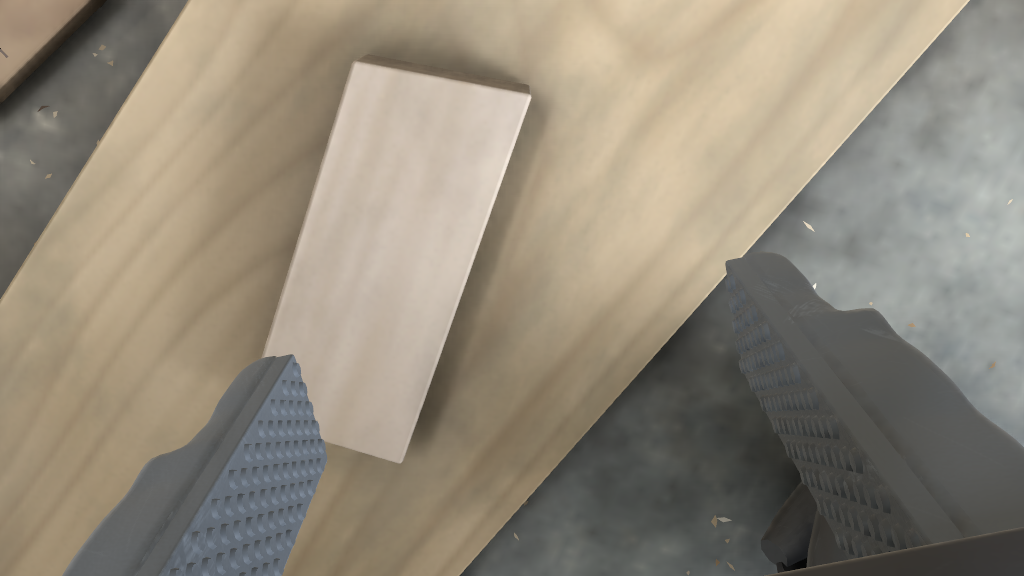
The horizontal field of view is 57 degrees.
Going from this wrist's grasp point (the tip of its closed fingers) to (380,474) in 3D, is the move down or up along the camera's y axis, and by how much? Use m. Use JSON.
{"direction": "down", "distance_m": 0.047}

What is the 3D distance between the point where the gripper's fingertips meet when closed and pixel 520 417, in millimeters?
126

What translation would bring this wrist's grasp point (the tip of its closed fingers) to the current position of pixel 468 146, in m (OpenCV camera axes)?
(-0.013, -0.053, 0.073)

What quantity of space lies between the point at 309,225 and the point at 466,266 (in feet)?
0.149

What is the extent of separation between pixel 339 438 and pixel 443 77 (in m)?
0.112

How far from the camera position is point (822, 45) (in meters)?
0.271

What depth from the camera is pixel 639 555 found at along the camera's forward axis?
361 mm

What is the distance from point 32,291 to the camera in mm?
295

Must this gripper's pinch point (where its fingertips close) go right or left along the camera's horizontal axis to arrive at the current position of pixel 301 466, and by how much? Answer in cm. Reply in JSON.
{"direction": "left", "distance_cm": 4.0}

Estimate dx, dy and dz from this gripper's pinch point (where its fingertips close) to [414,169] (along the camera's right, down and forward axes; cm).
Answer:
(-2.8, -4.7, 7.5)

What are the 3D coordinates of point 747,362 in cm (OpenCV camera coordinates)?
(4.3, 1.4, 17.2)

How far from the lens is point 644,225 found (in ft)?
0.944

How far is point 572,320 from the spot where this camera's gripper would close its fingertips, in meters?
0.114

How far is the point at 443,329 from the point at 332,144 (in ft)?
0.200

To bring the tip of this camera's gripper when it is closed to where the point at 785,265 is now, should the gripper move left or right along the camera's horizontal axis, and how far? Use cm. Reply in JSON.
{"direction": "right", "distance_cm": 4.7}

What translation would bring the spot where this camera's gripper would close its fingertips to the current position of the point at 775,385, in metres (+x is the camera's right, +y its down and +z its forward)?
(0.040, 0.001, -0.035)

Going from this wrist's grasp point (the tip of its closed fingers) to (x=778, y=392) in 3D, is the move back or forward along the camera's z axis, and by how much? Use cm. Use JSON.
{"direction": "back", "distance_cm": 3.4}

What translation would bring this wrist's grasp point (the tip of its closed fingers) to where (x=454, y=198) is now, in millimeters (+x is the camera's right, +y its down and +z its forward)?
(-17, -39, 78)

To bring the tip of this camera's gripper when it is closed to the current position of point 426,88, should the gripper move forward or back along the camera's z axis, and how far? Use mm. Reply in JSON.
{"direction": "forward", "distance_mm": 68}

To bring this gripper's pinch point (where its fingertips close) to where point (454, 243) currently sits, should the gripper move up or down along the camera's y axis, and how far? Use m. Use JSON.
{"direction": "up", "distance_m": 0.027}
